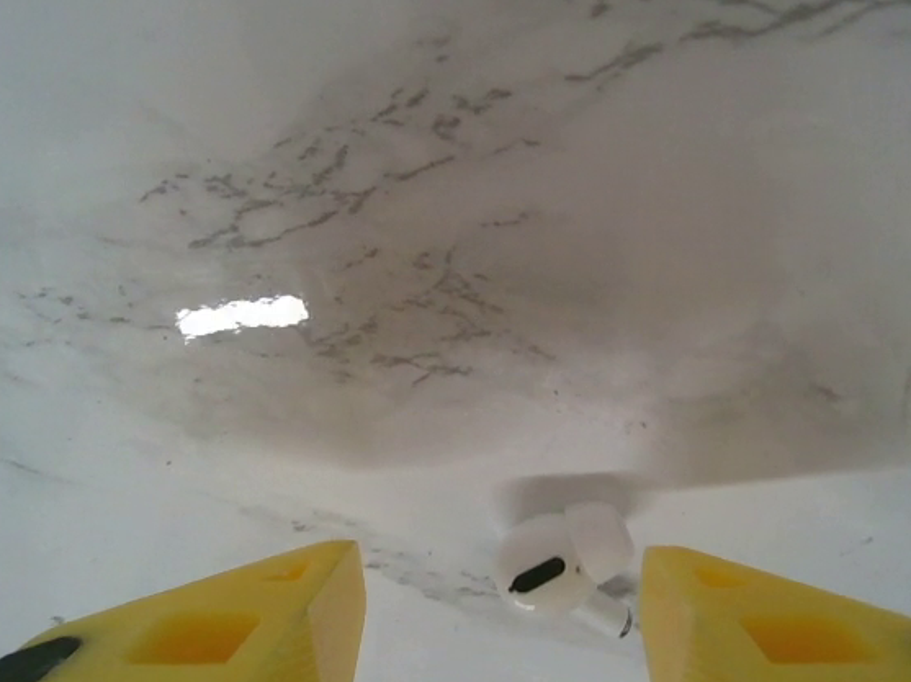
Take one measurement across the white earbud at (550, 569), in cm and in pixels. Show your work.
True size ≈ 2.1 cm
Opposite edges: (494, 569), (623, 569)
Apparent size = 623 − 494 = 129 px
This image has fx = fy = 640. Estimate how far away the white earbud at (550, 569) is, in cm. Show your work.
Distance from the camera = focal length × true size / apparent size = 640 × 2.1 / 129 = 10.4 cm
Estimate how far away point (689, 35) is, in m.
0.068
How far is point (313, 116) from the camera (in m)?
0.075
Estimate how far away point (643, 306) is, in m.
0.086
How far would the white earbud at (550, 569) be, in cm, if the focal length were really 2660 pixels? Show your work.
Distance from the camera = focal length × true size / apparent size = 2660 × 2.1 / 129 = 43.3 cm
